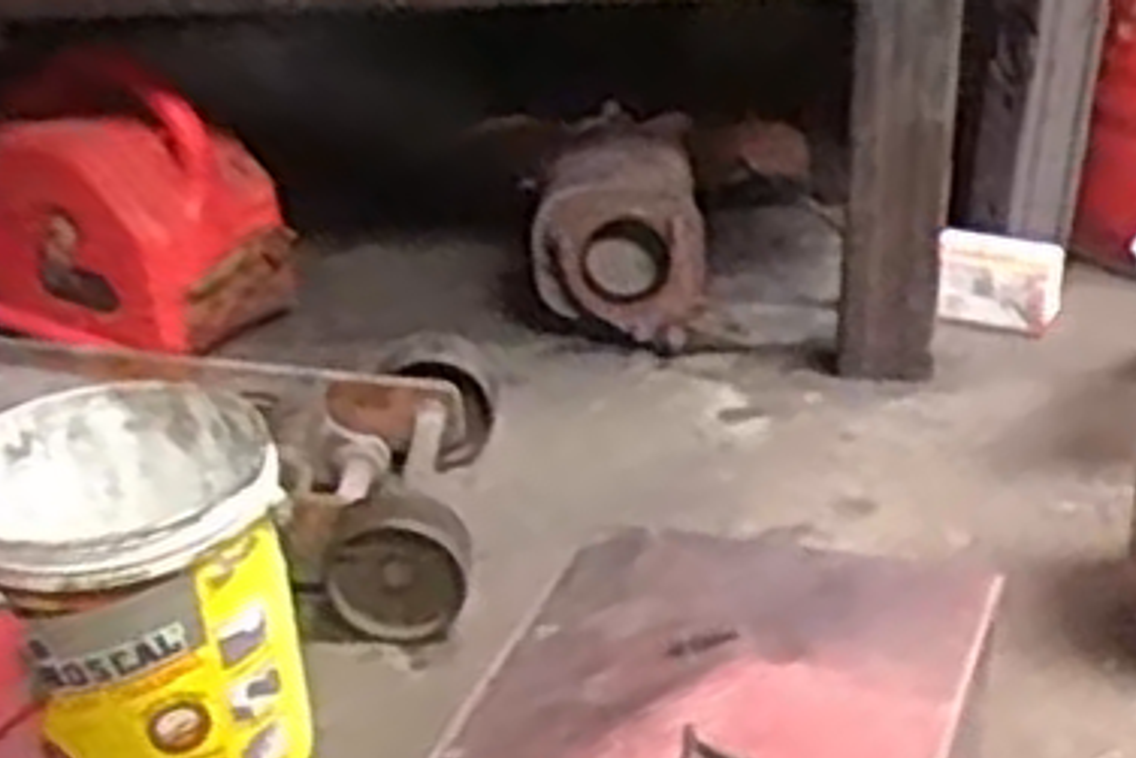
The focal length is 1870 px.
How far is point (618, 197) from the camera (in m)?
1.443
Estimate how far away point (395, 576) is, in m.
1.160
